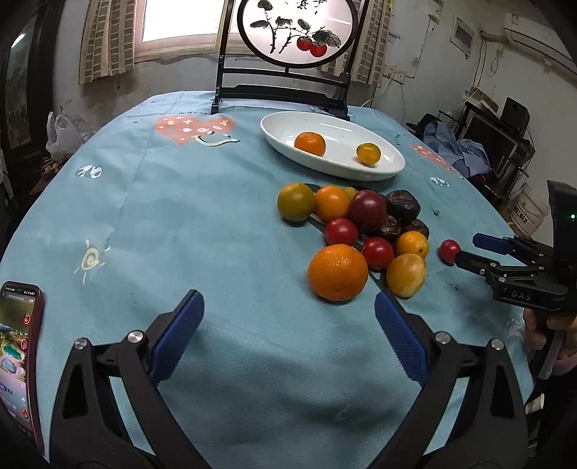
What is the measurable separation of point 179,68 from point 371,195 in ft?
3.85

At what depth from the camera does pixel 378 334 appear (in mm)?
145

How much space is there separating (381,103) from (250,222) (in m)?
1.36

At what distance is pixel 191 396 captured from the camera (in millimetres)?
92

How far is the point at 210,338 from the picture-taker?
0.397ft

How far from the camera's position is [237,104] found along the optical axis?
505 millimetres

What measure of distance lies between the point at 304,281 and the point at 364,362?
3.10 inches

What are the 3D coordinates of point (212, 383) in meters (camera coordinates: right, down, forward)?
(-0.045, 0.091, 0.102)

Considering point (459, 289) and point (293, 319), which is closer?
point (293, 319)

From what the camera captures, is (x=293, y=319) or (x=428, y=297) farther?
(x=428, y=297)

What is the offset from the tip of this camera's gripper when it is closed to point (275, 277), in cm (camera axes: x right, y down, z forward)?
(-1.0, 0.4, 4.0)

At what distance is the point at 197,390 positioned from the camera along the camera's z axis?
9.6 centimetres

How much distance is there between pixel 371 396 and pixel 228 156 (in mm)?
311

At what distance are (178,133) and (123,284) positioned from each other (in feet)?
0.93

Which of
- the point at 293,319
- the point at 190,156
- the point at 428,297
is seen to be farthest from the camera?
the point at 190,156

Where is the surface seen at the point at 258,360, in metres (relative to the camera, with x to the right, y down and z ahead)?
(-0.019, 0.080, 0.117)

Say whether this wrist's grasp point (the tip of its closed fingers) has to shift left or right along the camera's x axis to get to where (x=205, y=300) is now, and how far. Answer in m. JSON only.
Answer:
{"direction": "left", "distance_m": 0.059}

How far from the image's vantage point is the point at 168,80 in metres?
0.83

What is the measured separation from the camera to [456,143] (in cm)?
102.5

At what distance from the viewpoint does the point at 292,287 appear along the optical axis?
0.546 feet

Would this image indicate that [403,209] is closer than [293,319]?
No

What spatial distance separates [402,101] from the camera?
1.15 metres

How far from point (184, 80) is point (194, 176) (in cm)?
102.2

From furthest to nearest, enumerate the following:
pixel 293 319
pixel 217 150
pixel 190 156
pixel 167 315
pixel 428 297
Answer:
pixel 217 150 > pixel 190 156 > pixel 428 297 > pixel 293 319 > pixel 167 315

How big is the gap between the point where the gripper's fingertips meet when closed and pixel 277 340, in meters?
0.04

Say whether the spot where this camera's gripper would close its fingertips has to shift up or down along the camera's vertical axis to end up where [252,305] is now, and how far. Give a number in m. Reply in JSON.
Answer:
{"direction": "down", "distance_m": 0.019}

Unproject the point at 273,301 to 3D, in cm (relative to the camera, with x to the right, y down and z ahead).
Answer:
(-1.1, 5.3, 15.4)
